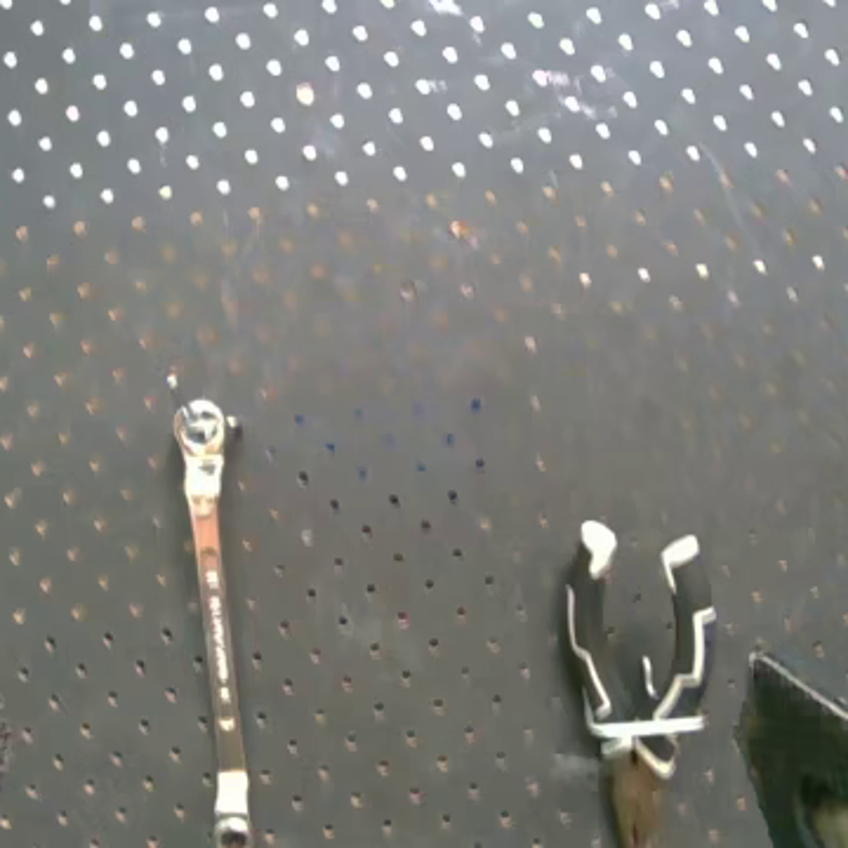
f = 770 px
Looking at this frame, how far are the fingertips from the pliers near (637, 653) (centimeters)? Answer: about 27.5cm
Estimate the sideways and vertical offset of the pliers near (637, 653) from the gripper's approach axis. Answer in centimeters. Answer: right 11.1cm, down 16.4cm
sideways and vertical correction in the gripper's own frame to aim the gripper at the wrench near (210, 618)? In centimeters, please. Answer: left 7.5cm, down 14.8cm
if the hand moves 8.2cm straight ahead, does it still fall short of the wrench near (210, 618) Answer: yes
